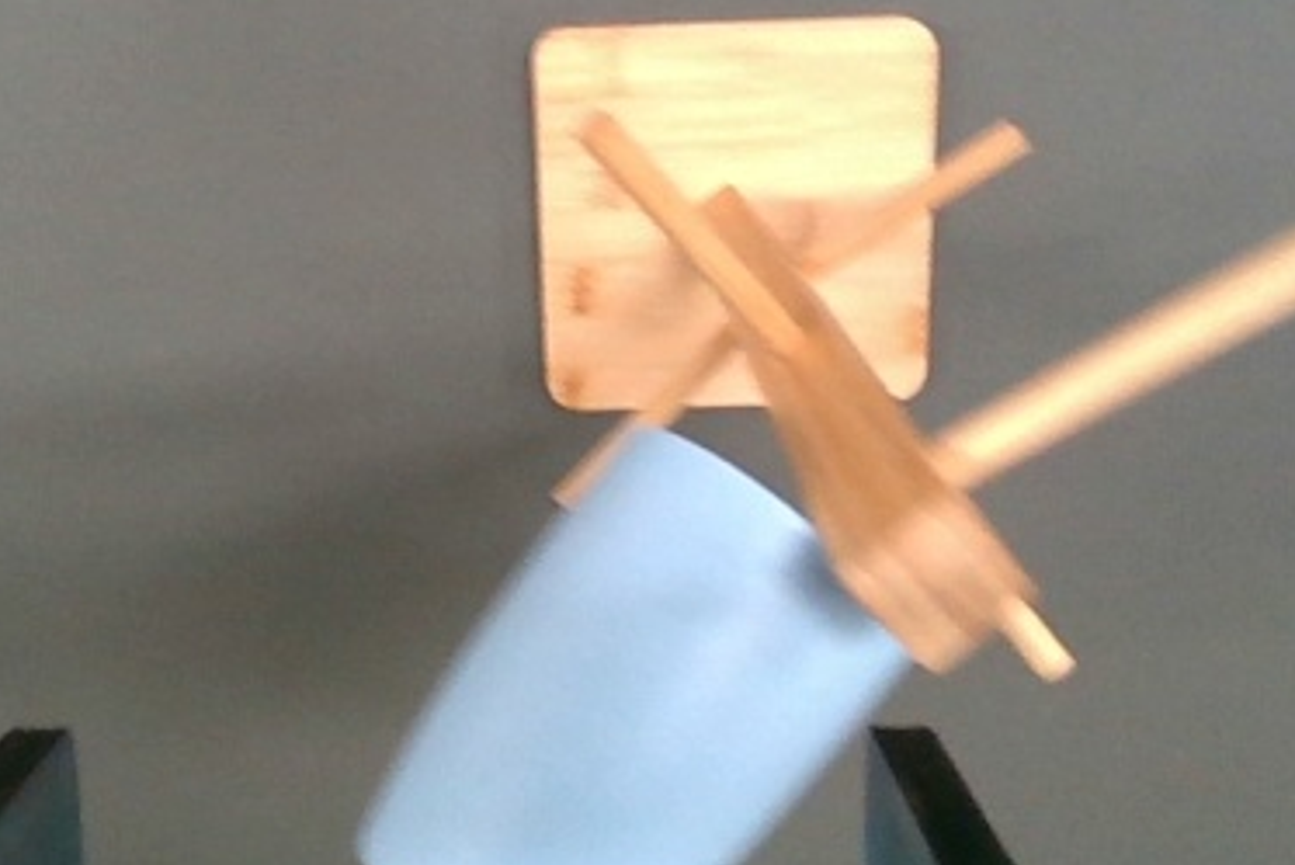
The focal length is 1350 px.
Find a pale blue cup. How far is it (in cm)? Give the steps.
Location: (675, 661)
Edge pixels: (484, 618), (752, 849)
Span in pixels = √((752 − 484)² + (849 − 618)²) = 354 px
Physical span ≈ 7.1 cm
Distance from the camera = focal length × physical span / span in pixels = 1350 × 7.1 / 354 = 27.1 cm
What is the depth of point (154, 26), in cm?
55.4
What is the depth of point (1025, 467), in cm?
59.6
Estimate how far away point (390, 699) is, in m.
0.626
